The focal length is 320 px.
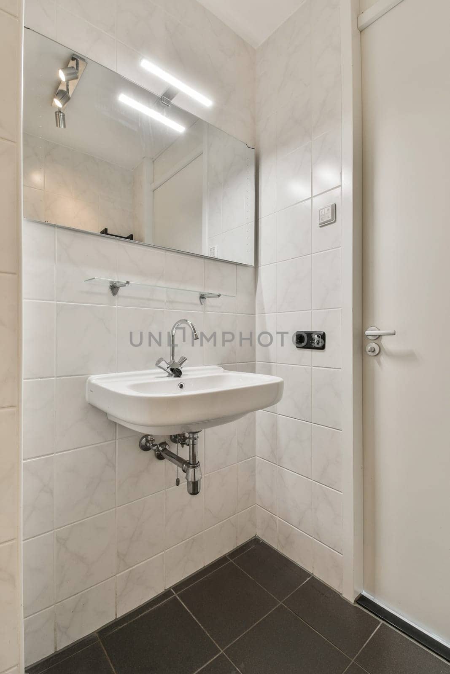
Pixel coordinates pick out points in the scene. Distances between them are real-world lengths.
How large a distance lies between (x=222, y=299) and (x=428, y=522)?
114 centimetres

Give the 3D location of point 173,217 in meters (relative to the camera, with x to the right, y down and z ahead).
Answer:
(-0.21, -0.50, 1.33)

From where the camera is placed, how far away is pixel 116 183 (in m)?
1.17

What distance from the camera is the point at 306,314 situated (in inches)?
54.4

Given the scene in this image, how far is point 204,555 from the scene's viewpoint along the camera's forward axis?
1.39 metres

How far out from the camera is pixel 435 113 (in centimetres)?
105

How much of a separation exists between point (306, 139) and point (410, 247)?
2.19 feet

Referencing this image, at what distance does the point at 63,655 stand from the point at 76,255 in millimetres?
1262

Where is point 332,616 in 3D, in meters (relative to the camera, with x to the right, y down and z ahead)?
(0.38, 1.00, 1.14)

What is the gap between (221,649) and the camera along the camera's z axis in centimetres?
102

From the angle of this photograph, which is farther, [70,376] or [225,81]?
[225,81]

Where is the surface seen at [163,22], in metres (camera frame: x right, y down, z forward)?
(-0.25, -1.28, 1.30)

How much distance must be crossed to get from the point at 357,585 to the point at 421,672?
29 cm

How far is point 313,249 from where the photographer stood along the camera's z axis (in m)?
1.34

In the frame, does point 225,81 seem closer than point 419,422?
No

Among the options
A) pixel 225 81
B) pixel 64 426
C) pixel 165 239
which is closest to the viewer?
pixel 64 426

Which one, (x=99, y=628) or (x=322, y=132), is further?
(x=322, y=132)

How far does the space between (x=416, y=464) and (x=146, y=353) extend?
1.04 m

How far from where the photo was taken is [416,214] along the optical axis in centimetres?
110

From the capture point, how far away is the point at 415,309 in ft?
3.62

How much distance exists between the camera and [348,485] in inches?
47.8

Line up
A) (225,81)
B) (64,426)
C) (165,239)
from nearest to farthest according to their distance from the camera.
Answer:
(64,426) → (165,239) → (225,81)

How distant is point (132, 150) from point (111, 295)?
0.57 metres
